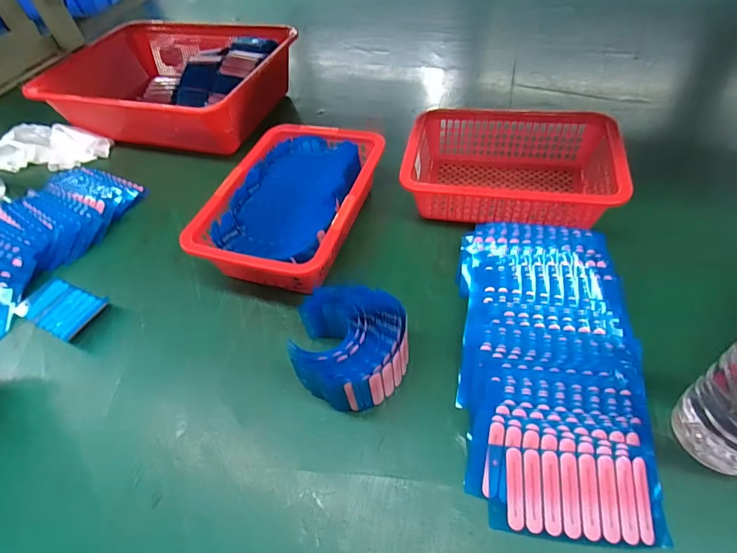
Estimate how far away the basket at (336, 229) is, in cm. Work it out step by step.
Edges: (320, 126), (240, 280)
Actual span ≈ 19.7 cm
Apparent span = √((320 - 240)² + (280 - 126)²) = 174 px
Focal length ≈ 420 px
Depth = focal length · actual span / apparent span = 420 · 19.7 / 174 = 47.6 cm
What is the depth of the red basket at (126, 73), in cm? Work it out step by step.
Edges: (25, 83), (287, 93)
Actual span ≈ 43.1 cm
Apparent span = √((287 - 25)² + (93 - 83)²) = 262 px
Depth = focal length · actual span / apparent span = 420 · 43.1 / 262 = 69.1 cm
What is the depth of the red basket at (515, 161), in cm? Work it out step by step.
Edges: (400, 165), (630, 171)
Actual span ≈ 26.4 cm
Apparent span = √((630 - 400)² + (171 - 165)²) = 230 px
Depth = focal length · actual span / apparent span = 420 · 26.4 / 230 = 48.2 cm
